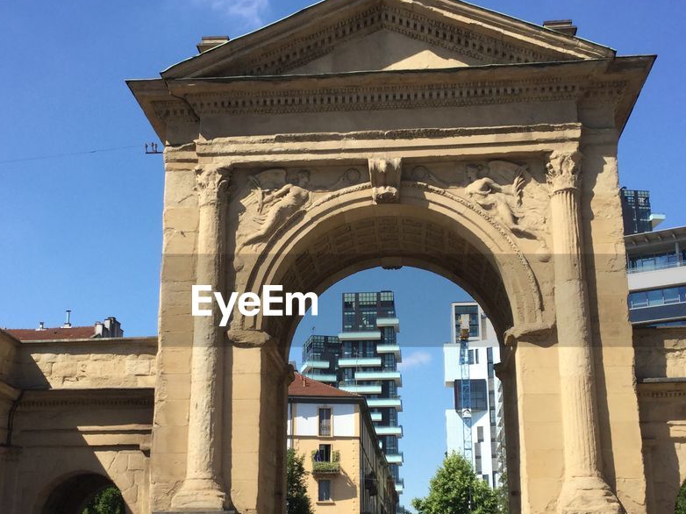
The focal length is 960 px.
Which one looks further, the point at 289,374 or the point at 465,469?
the point at 465,469

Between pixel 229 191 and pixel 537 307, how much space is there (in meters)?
7.44

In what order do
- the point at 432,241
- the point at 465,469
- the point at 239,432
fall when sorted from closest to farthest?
the point at 239,432 < the point at 432,241 < the point at 465,469

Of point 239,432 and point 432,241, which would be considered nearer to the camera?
point 239,432

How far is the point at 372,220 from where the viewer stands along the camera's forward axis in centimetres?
2318

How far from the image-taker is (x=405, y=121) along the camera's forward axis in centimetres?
2228

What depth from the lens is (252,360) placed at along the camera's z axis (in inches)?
826

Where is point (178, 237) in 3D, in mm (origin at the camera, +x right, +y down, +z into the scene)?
(-3795, -454, 22086)

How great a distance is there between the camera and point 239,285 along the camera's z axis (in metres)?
21.5

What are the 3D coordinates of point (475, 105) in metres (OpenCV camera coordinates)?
(3.03, -3.47, 22.21)

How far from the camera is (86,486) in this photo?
24.8m

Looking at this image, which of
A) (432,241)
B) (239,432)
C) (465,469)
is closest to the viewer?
(239,432)

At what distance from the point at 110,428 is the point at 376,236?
815 cm

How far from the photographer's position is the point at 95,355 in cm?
2326

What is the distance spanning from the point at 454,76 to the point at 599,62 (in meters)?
3.18

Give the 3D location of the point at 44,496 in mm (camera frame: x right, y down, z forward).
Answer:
(-7114, 5689, 22484)

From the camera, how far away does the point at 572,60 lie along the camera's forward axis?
2179cm

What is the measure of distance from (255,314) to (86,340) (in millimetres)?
4831

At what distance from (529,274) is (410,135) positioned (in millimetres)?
4185

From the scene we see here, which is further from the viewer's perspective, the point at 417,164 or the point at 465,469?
the point at 465,469

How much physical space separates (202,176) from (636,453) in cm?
1129

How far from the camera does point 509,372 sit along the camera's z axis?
2414 cm

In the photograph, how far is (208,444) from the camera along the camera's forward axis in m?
20.1
